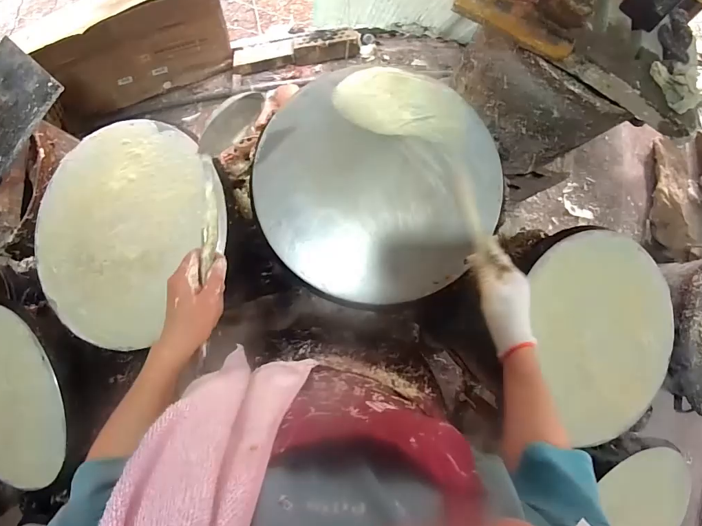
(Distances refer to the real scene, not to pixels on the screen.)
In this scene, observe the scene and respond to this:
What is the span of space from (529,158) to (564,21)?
42.0 cm

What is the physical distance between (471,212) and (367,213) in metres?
0.154

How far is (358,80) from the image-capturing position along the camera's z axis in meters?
0.636

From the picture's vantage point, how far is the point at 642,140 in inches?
55.39

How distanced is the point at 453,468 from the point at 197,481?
191 mm

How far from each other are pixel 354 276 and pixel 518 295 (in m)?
0.240

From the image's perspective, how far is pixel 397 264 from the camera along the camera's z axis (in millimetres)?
631

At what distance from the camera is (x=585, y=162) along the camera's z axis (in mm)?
1422

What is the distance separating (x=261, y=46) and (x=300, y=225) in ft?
3.538

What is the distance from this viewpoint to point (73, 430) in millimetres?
633

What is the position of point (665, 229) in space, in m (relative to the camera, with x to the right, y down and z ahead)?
(1.182, -0.145, 1.272)

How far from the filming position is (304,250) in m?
0.634

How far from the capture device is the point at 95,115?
1413 mm

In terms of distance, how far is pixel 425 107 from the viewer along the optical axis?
0.630 meters

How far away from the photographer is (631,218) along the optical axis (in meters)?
1.416

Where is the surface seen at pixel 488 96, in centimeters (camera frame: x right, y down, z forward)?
(27.6, -34.1, 78.2)

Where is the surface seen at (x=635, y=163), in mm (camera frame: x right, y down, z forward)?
(1178, -434, 1444)
